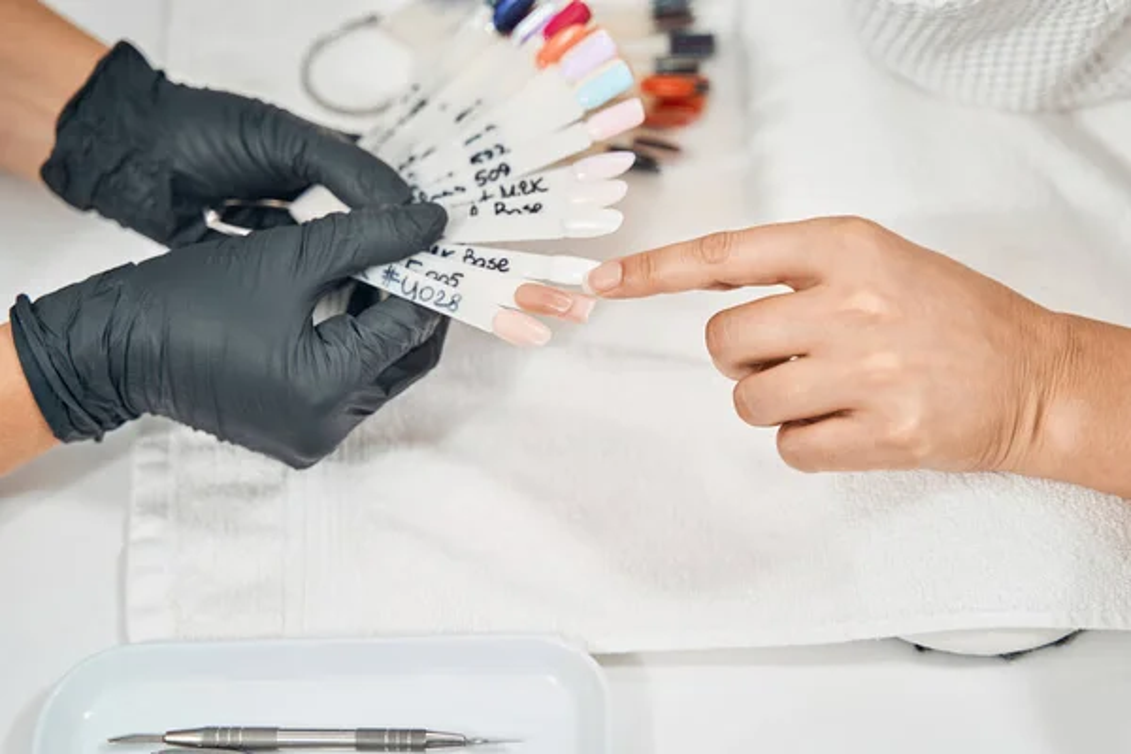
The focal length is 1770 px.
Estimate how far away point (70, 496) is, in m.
0.684
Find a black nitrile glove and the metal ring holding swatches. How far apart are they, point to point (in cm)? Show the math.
Black nitrile glove: at (234, 336), depth ≈ 63.0 cm
Metal ring holding swatches: at (325, 48), depth ≈ 76.8 cm
Gap across the image ≈ 12.9 cm
Depth gap = 76.8 − 63.0 = 13.8 cm
Total distance = √(gap across the image² + depth gap²) = √(12.9² + 13.8²) = 18.9 cm
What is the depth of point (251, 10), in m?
0.778
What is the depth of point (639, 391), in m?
0.682
